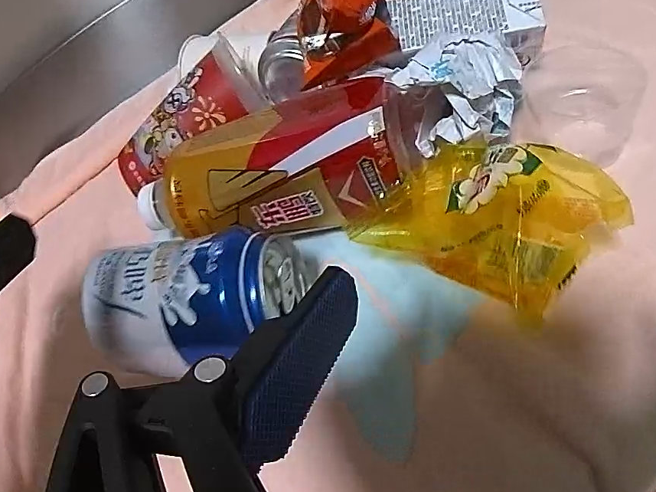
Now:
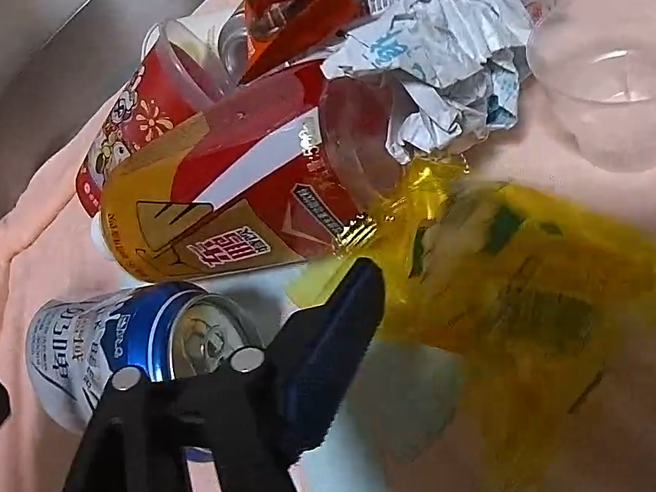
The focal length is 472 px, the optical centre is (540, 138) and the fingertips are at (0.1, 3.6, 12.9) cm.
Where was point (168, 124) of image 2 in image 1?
[222, 118]
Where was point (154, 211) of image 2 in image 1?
[226, 178]
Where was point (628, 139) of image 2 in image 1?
[585, 147]
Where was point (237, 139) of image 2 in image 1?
[312, 125]
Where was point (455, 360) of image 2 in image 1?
[466, 287]
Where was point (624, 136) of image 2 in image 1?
[582, 146]
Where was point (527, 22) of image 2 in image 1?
[519, 65]
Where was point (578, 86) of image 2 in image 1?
[549, 114]
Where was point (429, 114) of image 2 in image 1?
[461, 116]
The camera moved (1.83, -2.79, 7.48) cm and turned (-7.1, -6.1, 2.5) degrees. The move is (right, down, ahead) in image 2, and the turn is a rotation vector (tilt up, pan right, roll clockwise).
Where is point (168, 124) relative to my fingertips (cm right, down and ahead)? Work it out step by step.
In image 1: (222, 118)
Lens distortion: too large to triangulate
Depth by eye ~ 18.5 cm
Right of the camera ~ -18.9 cm
Down from the camera ~ -0.7 cm
From the fingertips = (right, down, depth) - fingertips = (-18.9, -0.7, 18.5) - (0.1, 3.6, 12.9) = (-19.0, -4.3, 5.6) cm
Between the fingers? no
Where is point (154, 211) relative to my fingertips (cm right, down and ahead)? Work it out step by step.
In image 1: (226, 178)
Lens distortion: too large to triangulate
Depth by eye ~ 13.7 cm
Right of the camera ~ -15.1 cm
Down from the camera ~ 2.9 cm
From the fingertips = (right, down, depth) - fingertips = (-15.1, 2.9, 13.7) - (0.1, 3.6, 12.9) = (-15.2, -0.7, 0.8) cm
Between the fingers? no
